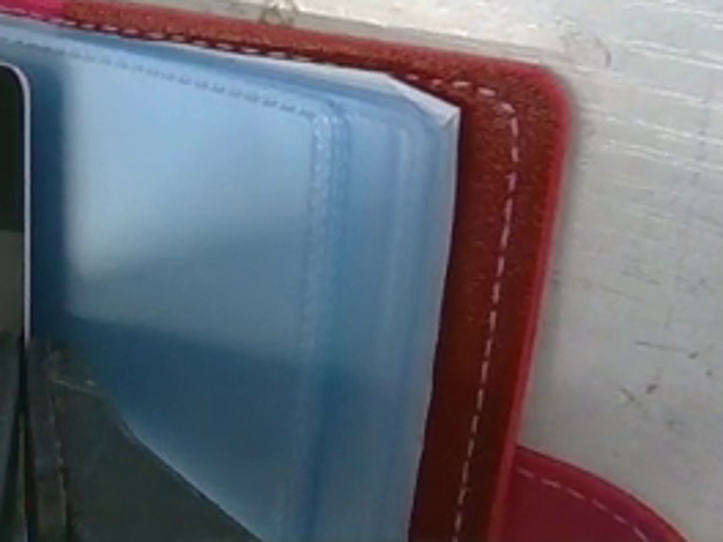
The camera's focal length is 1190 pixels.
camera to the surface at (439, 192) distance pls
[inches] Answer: Its depth is about 4.8 in.
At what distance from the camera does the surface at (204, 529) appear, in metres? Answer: I'd estimate 0.087 m.
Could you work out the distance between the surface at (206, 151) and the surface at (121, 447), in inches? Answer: About 1.6 in apart.
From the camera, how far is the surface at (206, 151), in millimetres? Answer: I'd estimate 131 mm.
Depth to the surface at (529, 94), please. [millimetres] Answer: 120 mm.
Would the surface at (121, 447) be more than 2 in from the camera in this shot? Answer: Yes.
